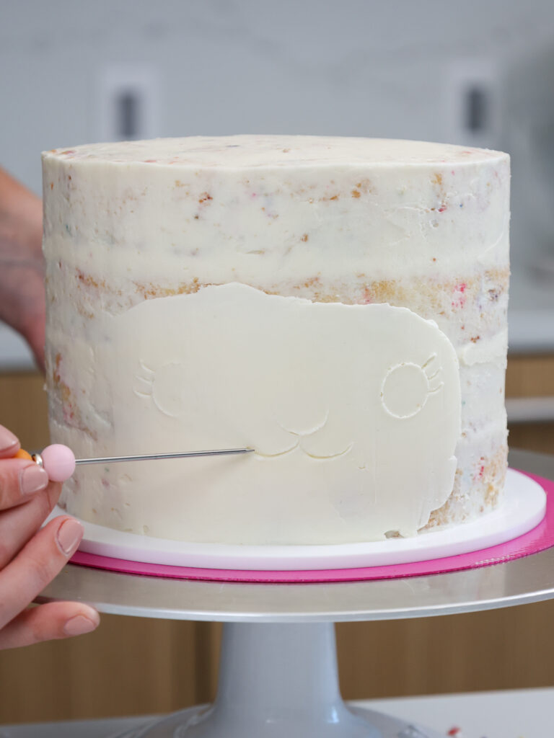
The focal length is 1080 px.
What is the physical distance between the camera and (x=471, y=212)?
0.89 metres

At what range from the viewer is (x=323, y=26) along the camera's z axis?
2.41 meters

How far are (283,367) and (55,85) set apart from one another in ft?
5.58

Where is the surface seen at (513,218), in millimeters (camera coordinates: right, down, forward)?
(558, -356, 2537)

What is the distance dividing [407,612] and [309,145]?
42 centimetres

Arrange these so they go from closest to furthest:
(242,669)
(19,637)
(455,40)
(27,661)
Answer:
(19,637)
(242,669)
(27,661)
(455,40)

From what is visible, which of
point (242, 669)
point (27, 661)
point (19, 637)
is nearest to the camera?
point (19, 637)

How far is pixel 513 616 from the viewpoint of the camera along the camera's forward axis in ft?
7.16

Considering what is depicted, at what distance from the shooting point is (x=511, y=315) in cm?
213

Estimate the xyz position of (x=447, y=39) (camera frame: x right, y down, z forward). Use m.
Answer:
(0.39, -0.76, 2.48)

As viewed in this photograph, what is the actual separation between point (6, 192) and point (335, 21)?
1.24 meters

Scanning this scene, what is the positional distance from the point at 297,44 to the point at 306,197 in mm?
1695

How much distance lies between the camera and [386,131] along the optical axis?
2486 millimetres

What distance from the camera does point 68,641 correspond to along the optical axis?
6.79ft

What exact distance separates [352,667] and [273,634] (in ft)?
4.12

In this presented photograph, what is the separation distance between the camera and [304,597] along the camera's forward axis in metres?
0.77

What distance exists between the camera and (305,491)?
2.85 ft

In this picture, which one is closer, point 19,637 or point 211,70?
point 19,637

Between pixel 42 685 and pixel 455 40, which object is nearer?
pixel 42 685

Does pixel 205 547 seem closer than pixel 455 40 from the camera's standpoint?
Yes

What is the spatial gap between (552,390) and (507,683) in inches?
24.7

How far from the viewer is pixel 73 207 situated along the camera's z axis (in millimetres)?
905

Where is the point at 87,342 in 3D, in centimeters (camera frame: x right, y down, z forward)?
(-16, -2, 91)
